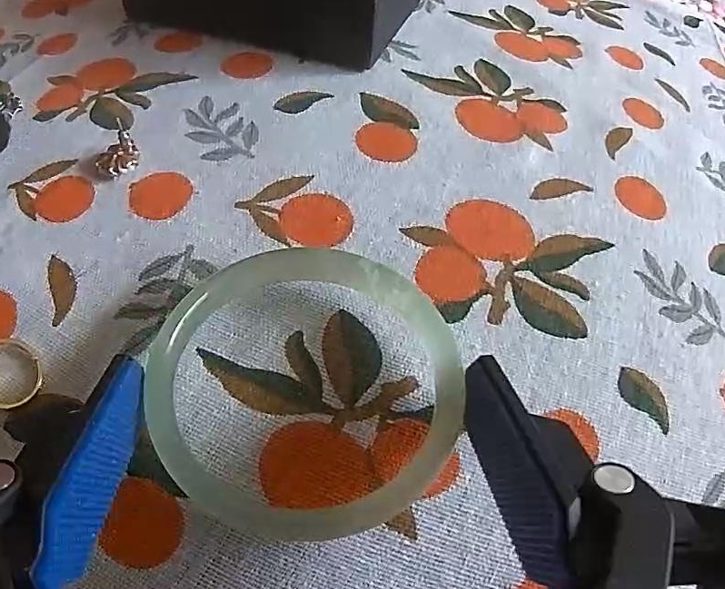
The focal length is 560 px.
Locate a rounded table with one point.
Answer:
(671, 177)

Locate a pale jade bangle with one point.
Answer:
[303,388]

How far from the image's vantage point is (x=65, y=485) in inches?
2.90

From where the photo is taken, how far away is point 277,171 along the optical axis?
173 mm

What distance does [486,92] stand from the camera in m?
0.207

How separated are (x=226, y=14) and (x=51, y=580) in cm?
21.3

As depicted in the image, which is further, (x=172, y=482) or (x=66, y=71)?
(x=66, y=71)

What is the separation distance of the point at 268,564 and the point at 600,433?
8.4 centimetres

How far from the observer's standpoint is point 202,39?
0.713 feet

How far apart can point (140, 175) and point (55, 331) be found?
0.061 meters

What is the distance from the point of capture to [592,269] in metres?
0.159

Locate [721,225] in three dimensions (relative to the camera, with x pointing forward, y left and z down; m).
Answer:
(0.176, -0.134, -0.021)

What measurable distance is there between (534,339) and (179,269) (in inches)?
3.85

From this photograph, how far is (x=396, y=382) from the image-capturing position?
134mm

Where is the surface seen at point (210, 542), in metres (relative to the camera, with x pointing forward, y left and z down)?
(0.109, 0.031, 0.054)

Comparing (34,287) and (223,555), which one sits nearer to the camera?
(223,555)

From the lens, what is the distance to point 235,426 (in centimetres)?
12.5

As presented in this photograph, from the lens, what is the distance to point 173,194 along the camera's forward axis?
16.4 cm

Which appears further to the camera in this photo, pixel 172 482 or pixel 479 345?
pixel 479 345
